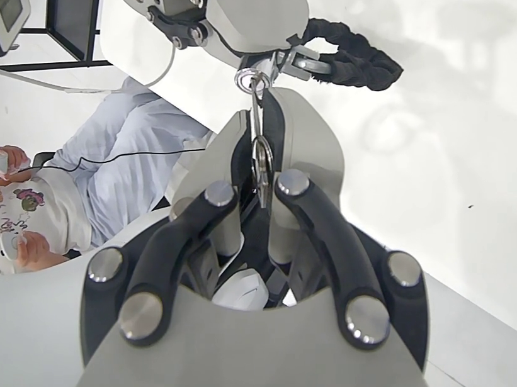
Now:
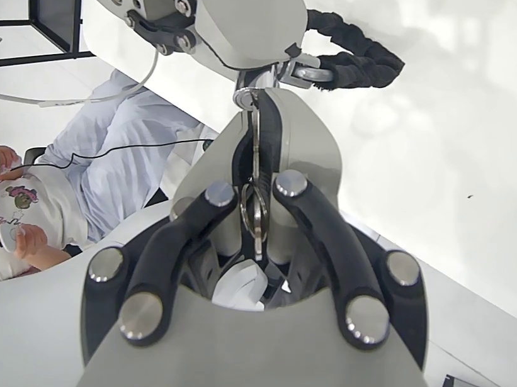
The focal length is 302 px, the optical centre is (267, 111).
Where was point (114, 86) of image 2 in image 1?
[126, 95]
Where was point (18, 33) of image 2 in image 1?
[34, 41]
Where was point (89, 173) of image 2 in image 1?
[96, 178]
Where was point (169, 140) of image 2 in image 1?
[176, 148]
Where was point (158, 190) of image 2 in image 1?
[162, 198]
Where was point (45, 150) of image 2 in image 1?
[53, 154]
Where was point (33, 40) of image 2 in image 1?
[48, 48]
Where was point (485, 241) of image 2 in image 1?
[485, 252]
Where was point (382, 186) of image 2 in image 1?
[384, 195]
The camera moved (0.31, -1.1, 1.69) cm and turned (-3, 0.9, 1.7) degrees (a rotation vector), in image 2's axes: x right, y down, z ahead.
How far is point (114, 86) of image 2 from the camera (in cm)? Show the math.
In image 1: (126, 95)
Lens distortion: small
Without the rotation = (126, 95) rotated by (3, -0.9, -1.7) degrees = (119, 83)
Shift in x = 119 - 114 = 5 px, too small to triangulate
Estimated depth ≈ 84.3 cm
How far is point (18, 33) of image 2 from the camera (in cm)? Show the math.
In image 1: (34, 41)
Lens distortion: too large to triangulate
Estimated depth ≈ 195.2 cm
